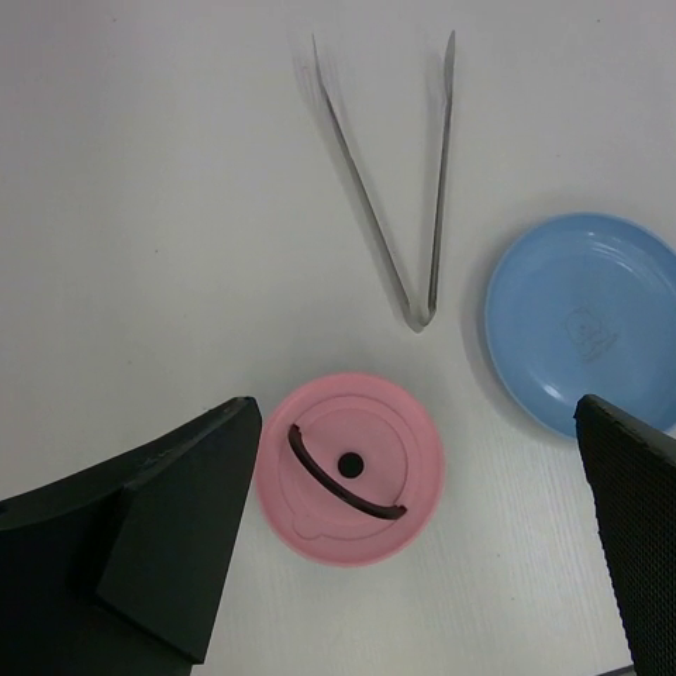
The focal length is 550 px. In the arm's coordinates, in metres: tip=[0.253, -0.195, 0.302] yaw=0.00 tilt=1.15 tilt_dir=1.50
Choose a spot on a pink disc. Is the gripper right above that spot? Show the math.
Pink disc: pixel (366, 430)
Going straight down, the gripper lands at: (365, 458)
Gap right in the picture ≈ 0.001 m
Gap up in the picture ≈ 0.018 m
Picture right, in the arm's axes = (cos(yaw), sin(yaw)) = (cos(0.00), sin(0.00)) = (1.000, 0.000)
Picture up, in the arm's axes = (-sin(yaw), cos(yaw)) = (0.000, 1.000)
Move = gap right × picture right + gap up × picture up = 0.001 × (1.000, 0.000) + 0.018 × (0.000, 1.000) = (0.001, 0.018) m
New position = tip + move = (0.253, -0.195) + (0.001, 0.018) = (0.254, -0.177) m
Distance to move = √(0.001² + 0.018²) = 0.018 m
Lined up (within 0.02 m)? 0.018 < 0.02, so yes
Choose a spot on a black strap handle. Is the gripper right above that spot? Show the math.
Black strap handle: pixel (392, 513)
Going straight down, the gripper lands at: (365, 458)
Gap right in the picture ≈ 0.017 m
Gap up in the picture ≈ -0.034 m
Picture right, in the arm's axes = (cos(yaw), sin(yaw)) = (cos(0.00), sin(0.00)) = (1.000, 0.000)
Picture up, in the arm's axes = (-sin(yaw), cos(yaw)) = (0.000, 1.000)
Move = gap right × picture right + gap up × picture up = 0.017 × (1.000, 0.000) + (-0.034) × (0.000, 1.000) = (0.017, -0.034) m
New position = tip + move = (0.253, -0.195) + (0.017, -0.034) = (0.270, -0.229) m
Distance to move = √(0.017² + (-0.034)²) = 0.038 m
Lined up (within 0.02 m)? 0.038 ≥ 0.02, so no
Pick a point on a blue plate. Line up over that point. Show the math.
Blue plate: pixel (595, 310)
Going straight down, the gripper lands at: (365, 458)
Gap right in the picture ≈ 0.199 m
Gap up in the picture ≈ 0.131 m
Picture right, in the arm's axes = (cos(yaw), sin(yaw)) = (cos(0.00), sin(0.00)) = (1.000, 0.000)
Picture up, in the arm's axes = (-sin(yaw), cos(yaw)) = (0.000, 1.000)
Move = gap right × picture right + gap up × picture up = 0.199 × (1.000, 0.000) + 0.131 × (0.000, 1.000) = (0.199, 0.131) m
New position = tip + move = (0.253, -0.195) + (0.199, 0.131) = (0.452, -0.064) m
Distance to move = √(0.199² + 0.131²) = 0.238 m
Lined up already (within 0.02 m)? 0.238 ≥ 0.02, so no
